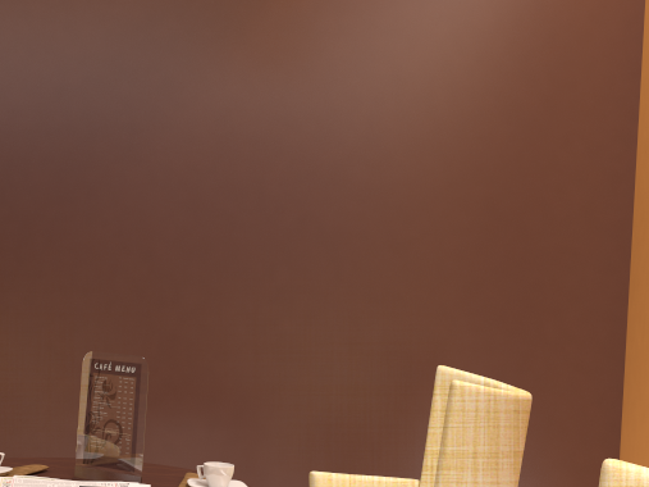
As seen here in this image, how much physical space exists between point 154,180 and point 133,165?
10 cm

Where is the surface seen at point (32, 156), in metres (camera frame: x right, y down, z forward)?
(-1.12, -0.33, 4.29)

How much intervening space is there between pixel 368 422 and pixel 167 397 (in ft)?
2.51

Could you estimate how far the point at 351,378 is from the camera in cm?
432

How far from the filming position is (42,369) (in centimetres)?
426

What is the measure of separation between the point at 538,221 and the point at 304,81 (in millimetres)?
1021

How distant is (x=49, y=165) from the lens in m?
4.30

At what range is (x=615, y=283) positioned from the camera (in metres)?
4.33

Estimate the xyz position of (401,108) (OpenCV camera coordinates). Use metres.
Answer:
(0.29, -0.51, 4.37)

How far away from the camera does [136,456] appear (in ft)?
9.35

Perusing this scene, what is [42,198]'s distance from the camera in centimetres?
429

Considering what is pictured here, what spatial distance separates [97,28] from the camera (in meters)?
4.34

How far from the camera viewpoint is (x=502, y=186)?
4.36 meters

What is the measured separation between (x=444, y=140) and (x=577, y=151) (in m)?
0.49

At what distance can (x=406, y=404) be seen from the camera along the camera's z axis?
4.31m

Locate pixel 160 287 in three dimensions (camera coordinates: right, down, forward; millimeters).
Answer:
(-627, 169, 4310)

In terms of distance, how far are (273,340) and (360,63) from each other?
1.10m

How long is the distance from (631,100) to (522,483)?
1.47m
